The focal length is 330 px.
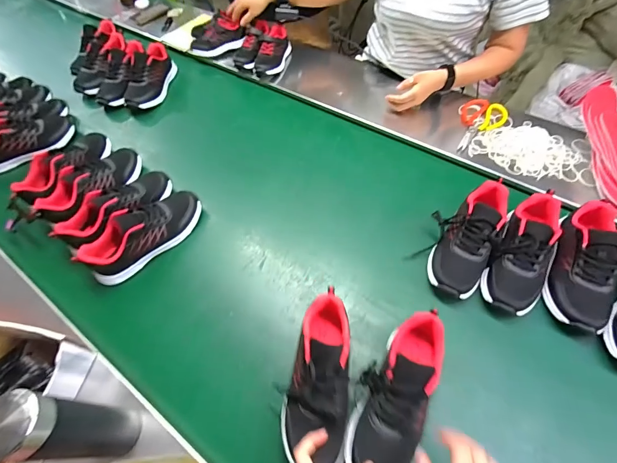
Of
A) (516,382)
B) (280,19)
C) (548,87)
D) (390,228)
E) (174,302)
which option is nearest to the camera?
(516,382)

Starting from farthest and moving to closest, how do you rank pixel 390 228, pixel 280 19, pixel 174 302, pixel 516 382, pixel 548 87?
pixel 548 87
pixel 280 19
pixel 390 228
pixel 174 302
pixel 516 382

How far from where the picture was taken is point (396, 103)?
0.821m

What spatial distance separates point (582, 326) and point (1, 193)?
1.320 meters

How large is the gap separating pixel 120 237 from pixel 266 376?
1.260 ft

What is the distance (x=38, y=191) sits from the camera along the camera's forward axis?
74.9 cm

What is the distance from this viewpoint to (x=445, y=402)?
56.5 cm

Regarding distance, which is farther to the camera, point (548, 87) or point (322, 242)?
point (548, 87)

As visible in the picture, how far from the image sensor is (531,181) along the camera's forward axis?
0.726m

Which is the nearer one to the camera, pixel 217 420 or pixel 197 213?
pixel 217 420

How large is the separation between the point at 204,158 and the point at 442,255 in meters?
0.644

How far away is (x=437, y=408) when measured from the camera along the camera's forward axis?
56.8 centimetres

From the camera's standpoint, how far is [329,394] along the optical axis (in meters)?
0.461

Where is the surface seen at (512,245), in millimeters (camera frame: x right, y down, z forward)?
(368, 25, 589)

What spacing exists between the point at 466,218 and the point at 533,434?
352 millimetres

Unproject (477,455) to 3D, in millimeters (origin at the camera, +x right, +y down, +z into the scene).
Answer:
(185, 245, 358)

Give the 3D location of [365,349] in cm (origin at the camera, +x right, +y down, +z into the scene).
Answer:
(10.0, 20.6, 57.2)

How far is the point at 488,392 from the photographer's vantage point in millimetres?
537

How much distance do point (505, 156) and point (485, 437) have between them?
581 mm

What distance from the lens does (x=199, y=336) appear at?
0.619 meters

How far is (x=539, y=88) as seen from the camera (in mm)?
1675

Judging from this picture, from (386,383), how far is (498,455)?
0.777ft

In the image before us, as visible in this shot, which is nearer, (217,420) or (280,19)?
(217,420)
